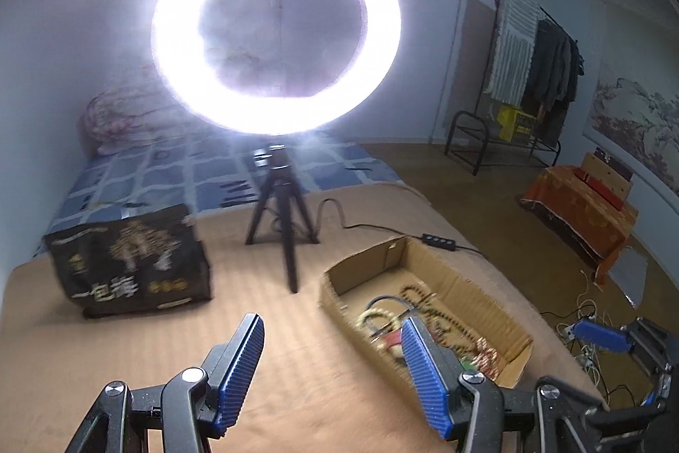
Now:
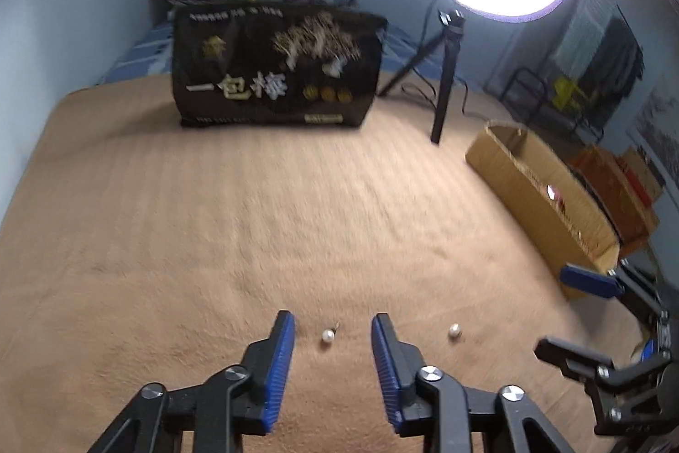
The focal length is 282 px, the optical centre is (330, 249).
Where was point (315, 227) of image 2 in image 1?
hidden
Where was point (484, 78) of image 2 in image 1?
[426, 133]
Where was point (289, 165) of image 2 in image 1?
[146, 357]
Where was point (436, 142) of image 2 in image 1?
[293, 291]
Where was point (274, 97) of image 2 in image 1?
[129, 295]
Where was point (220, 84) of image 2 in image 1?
[92, 291]
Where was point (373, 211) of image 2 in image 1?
hidden
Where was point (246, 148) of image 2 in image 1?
[120, 341]
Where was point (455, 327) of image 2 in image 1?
out of view
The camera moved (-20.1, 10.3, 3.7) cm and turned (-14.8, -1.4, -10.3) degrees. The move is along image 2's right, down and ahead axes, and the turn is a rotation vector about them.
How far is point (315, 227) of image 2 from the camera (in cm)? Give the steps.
Same point in image 1: hidden, so can't triangulate
Estimated depth ≈ 23.8 cm
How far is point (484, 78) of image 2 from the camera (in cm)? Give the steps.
Same point in image 1: (426, 133)
Lens distortion: too large to triangulate
Estimated depth ≈ 165.5 cm
